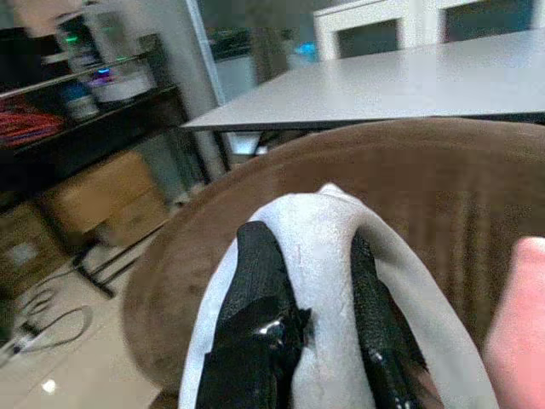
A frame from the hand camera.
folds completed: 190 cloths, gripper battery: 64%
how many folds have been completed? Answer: 190 cloths
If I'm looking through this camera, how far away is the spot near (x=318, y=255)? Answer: 2.6 inches.
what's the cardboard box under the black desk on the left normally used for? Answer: It's normally used for storing or shipping things.
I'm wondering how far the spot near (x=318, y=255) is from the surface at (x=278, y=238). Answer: 0.4 inches.
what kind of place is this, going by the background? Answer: an indoor lab or workshop
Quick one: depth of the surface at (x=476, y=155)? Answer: 18.5 inches.
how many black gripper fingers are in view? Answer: There are two black gripper fingers.
